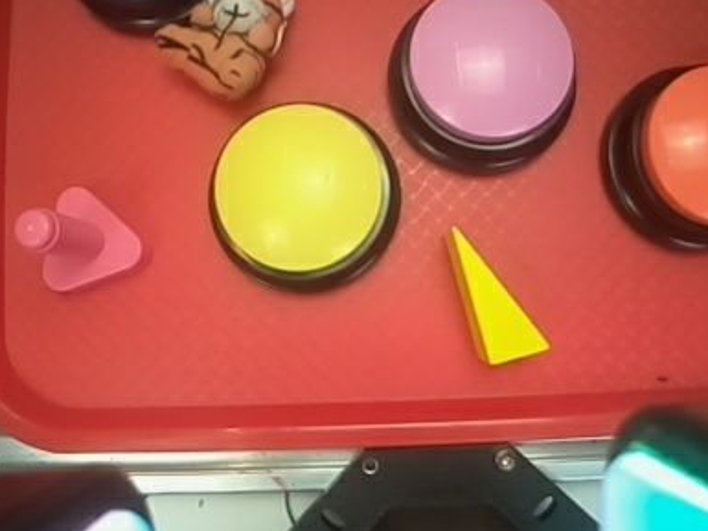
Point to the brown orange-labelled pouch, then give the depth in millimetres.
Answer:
not in the image
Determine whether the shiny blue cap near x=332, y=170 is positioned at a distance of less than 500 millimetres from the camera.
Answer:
not found
